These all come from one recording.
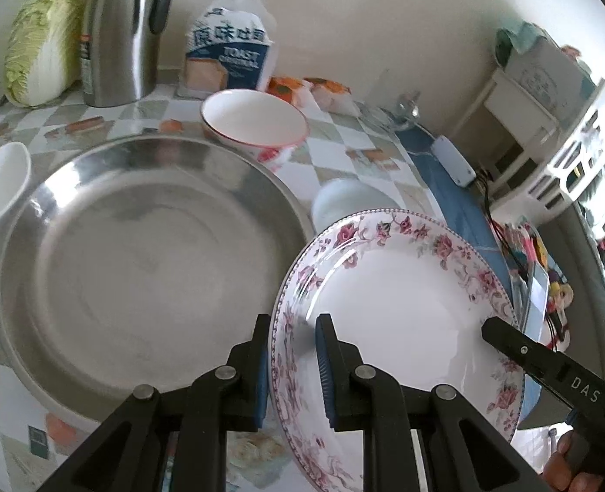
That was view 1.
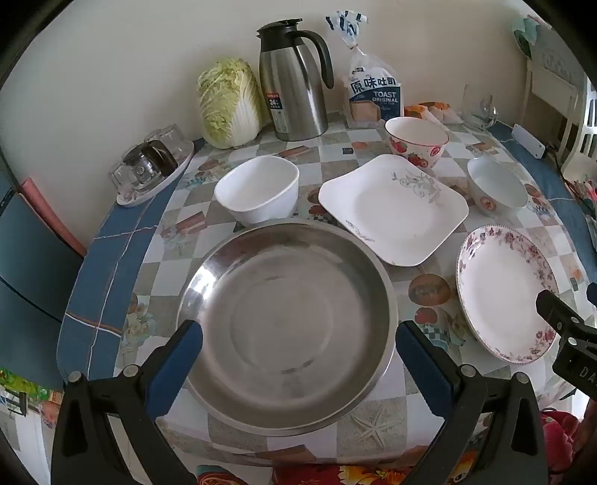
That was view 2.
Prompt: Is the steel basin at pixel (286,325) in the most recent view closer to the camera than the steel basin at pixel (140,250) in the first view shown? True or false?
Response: False.

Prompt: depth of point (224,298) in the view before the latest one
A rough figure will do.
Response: Approx. 185 millimetres.

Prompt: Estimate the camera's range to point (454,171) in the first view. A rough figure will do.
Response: Approx. 495 millimetres.

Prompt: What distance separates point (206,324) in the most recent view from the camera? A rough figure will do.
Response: Approx. 251 millimetres.

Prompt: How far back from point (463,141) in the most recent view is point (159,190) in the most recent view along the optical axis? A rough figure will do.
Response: Approx. 93 millimetres.

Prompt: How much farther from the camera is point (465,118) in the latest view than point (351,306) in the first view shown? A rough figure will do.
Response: 252 millimetres.

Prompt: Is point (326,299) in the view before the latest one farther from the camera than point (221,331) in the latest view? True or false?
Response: False.

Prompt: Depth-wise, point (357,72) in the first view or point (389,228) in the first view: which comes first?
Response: Point (389,228) in the first view.

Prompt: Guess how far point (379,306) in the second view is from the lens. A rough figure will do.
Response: Approx. 214 millimetres.

